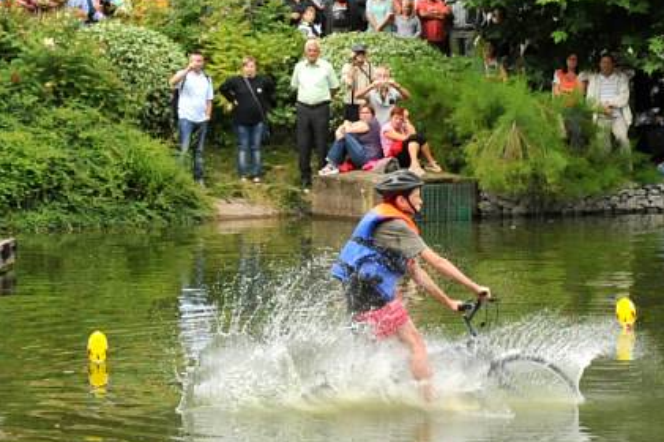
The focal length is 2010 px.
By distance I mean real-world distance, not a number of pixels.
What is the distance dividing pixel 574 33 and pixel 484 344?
20.4 meters

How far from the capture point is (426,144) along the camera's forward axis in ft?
106

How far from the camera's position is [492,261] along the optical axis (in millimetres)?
24481

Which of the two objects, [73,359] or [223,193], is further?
[223,193]

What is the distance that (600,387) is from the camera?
1524 centimetres

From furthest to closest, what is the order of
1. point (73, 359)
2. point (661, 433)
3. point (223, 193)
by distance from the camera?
point (223, 193) > point (73, 359) > point (661, 433)

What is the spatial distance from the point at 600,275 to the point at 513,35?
541 inches

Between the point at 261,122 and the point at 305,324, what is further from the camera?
the point at 261,122

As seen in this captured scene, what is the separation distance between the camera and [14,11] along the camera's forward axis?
32589 millimetres

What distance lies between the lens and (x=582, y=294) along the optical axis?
20.9 m

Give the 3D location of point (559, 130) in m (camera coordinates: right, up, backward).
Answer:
(3.58, 1.43, -31.86)

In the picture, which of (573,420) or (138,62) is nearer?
(573,420)

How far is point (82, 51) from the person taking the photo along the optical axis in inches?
1260

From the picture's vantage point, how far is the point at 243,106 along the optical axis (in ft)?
106

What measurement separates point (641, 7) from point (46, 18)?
9.79 metres

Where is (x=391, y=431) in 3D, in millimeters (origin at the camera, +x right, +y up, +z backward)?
(401, -1412, -13483)

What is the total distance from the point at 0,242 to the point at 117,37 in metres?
9.45

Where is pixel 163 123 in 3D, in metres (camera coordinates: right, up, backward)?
(-2.81, 1.61, -33.28)

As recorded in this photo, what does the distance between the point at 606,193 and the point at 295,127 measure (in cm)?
567

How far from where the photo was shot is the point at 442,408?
1422 centimetres

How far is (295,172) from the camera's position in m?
33.3

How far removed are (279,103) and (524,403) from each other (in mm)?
20454

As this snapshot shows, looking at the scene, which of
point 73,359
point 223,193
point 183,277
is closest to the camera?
point 73,359
